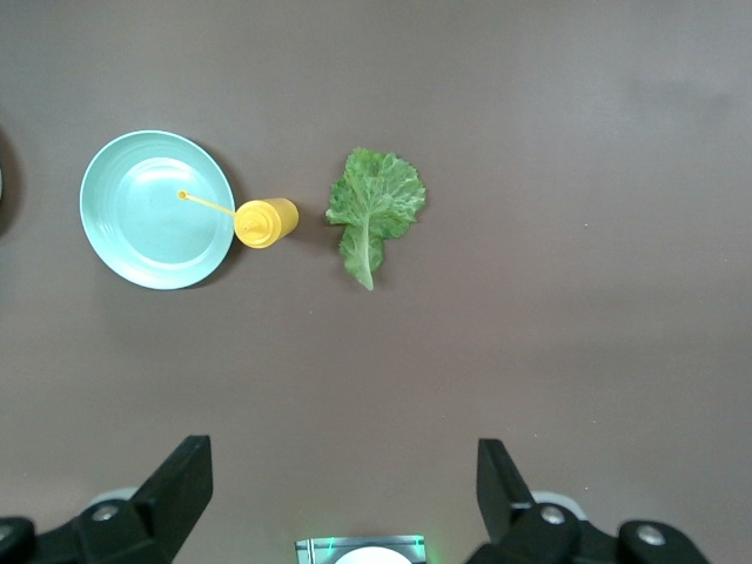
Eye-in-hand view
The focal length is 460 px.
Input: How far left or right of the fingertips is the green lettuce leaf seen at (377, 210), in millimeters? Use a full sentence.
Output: The lateral shift required before the jaws line up with the green lettuce leaf seen at (377, 210) is 13 mm right.
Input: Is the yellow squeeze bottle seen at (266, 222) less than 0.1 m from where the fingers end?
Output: no
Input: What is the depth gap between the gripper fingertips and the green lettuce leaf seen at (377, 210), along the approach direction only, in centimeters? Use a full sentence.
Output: The along-axis distance from the fingertips to the green lettuce leaf seen at (377, 210) works out to 42.1 cm.
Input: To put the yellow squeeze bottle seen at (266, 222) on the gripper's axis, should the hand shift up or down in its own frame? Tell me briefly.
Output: Move up.
